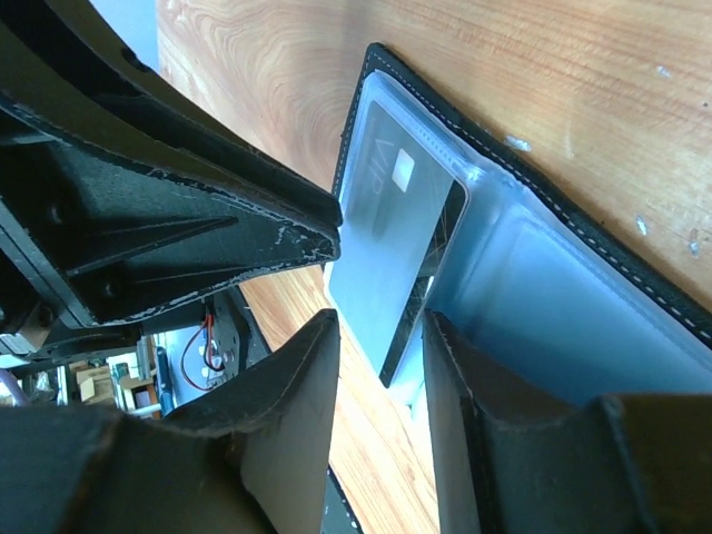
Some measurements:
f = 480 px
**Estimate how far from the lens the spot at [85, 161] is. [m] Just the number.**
0.131

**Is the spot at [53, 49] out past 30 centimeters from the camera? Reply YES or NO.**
NO

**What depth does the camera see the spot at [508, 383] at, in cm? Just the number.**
8.5

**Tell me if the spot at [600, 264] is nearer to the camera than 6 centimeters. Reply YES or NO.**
NO

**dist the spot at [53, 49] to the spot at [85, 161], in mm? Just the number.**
31

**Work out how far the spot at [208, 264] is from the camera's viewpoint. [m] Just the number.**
0.160

